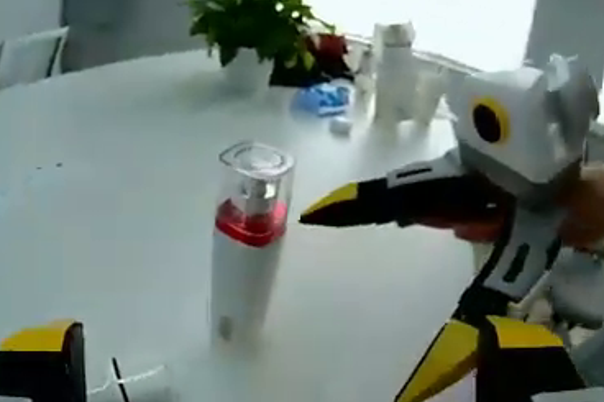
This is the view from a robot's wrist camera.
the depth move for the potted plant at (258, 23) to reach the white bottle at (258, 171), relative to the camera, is closer
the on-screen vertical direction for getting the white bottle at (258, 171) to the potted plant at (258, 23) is up
